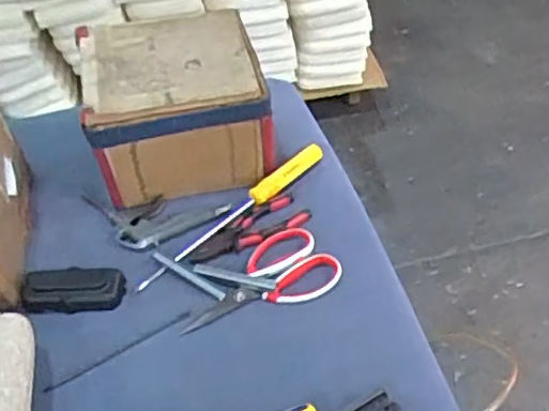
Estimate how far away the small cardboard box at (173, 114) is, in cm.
82.7
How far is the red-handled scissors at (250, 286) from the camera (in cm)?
73.5
